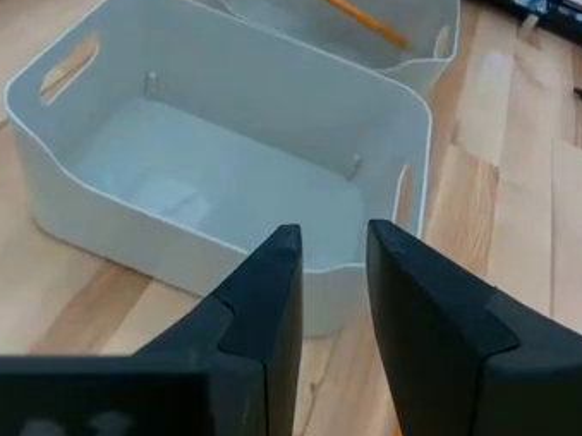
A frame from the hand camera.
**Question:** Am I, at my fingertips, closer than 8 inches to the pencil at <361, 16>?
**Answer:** no

